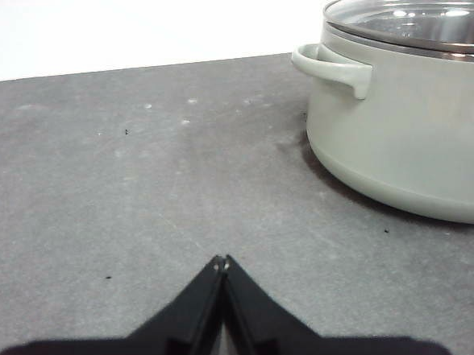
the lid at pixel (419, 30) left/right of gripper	right
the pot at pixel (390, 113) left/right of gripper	right
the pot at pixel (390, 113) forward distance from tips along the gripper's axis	15.0cm
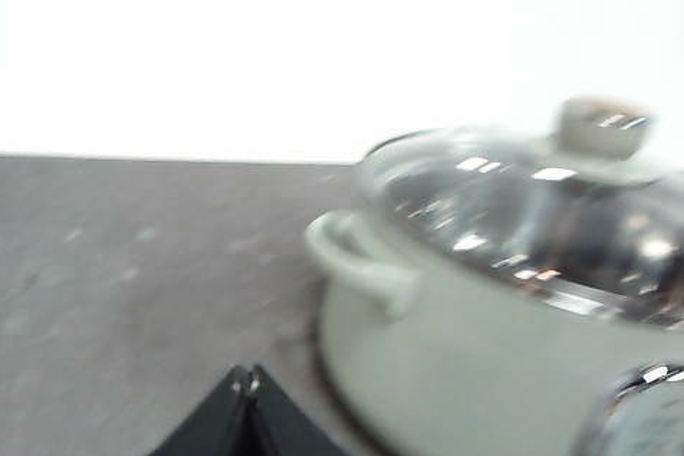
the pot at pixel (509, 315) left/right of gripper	right
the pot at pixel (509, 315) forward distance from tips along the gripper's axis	14.9cm
